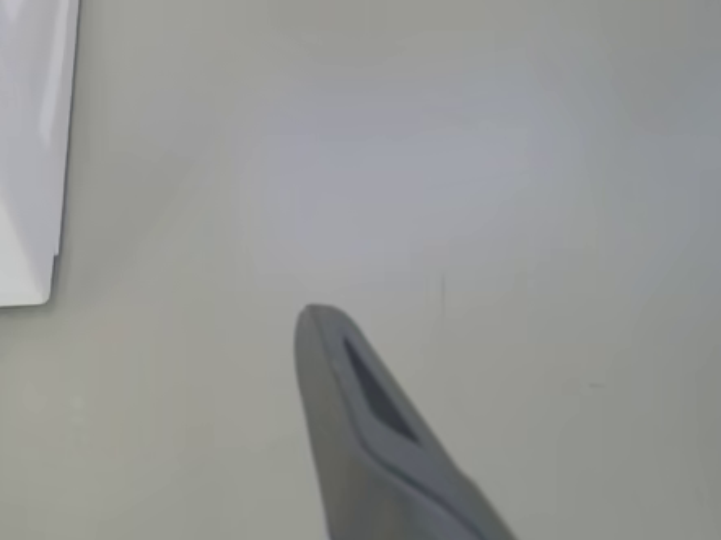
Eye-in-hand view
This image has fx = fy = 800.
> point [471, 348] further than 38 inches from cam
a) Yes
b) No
b) No
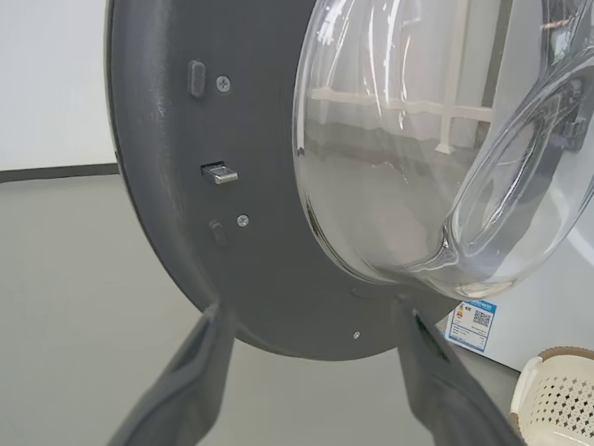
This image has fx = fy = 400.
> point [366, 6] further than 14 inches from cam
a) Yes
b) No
b) No
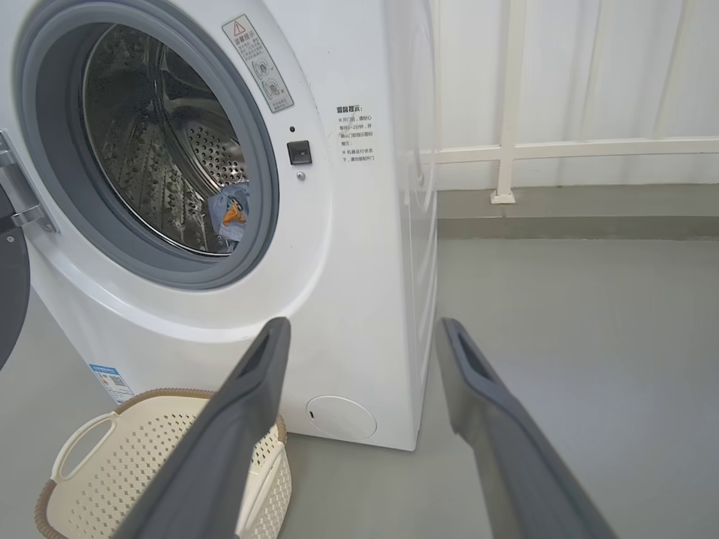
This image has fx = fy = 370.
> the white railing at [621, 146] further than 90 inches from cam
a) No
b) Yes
a) No
